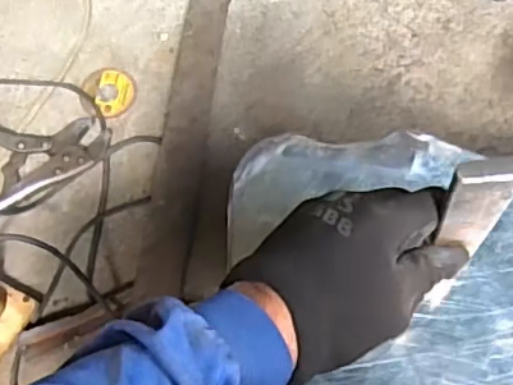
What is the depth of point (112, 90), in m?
0.88
